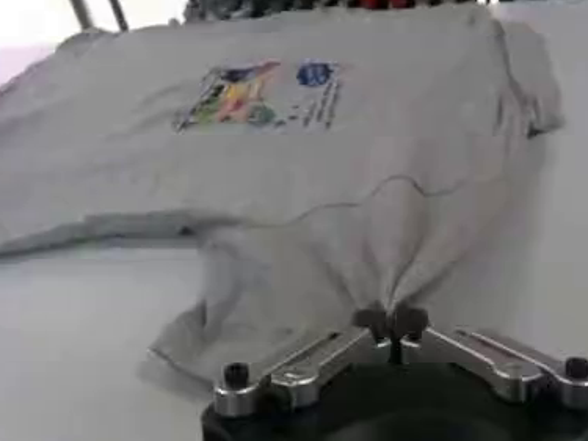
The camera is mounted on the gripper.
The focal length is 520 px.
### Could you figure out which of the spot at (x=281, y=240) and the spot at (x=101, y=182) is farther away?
spot at (x=101, y=182)

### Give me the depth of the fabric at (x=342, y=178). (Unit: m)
0.347

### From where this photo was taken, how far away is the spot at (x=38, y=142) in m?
0.503

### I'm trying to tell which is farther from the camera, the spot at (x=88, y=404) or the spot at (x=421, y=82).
spot at (x=421, y=82)

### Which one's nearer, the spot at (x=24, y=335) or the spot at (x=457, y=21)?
spot at (x=24, y=335)

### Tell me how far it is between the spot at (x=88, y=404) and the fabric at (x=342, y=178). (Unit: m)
0.191

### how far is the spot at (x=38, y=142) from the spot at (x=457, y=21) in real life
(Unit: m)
0.429

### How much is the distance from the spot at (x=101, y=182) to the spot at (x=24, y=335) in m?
0.138

